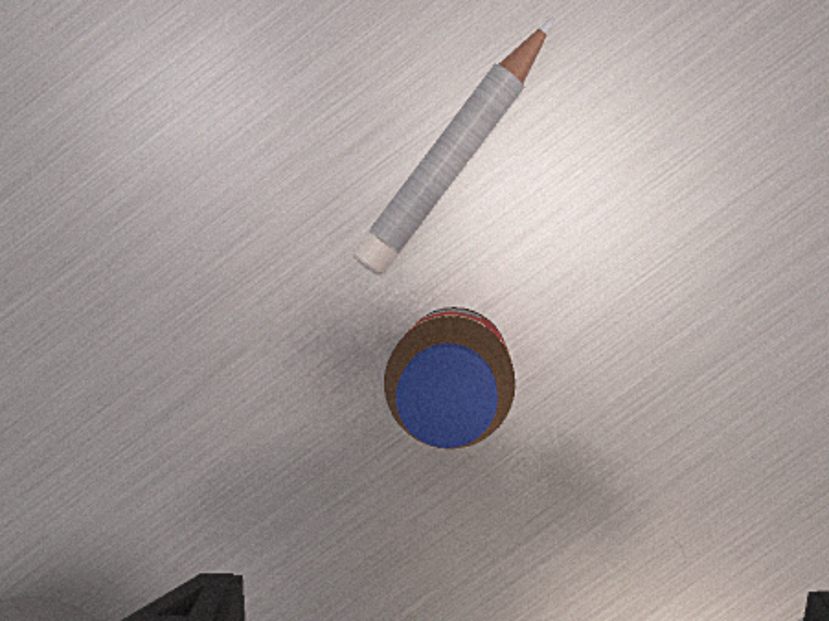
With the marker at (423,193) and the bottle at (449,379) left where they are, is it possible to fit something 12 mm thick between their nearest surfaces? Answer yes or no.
Yes.

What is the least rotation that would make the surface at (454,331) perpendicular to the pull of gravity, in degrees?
66

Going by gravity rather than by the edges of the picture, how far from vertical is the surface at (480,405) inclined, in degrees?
90

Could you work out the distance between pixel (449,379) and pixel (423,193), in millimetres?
101

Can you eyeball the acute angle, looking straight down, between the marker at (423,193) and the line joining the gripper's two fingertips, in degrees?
54

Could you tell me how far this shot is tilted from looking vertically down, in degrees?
5

